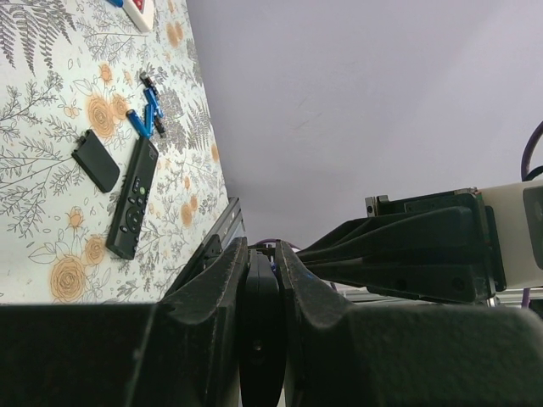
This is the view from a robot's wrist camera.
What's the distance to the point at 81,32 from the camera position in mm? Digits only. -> 336
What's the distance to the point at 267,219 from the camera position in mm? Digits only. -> 840
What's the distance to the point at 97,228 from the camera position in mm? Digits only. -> 329
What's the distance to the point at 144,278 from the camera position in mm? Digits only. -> 402
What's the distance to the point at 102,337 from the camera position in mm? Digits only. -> 32
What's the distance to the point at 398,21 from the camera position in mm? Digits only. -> 640
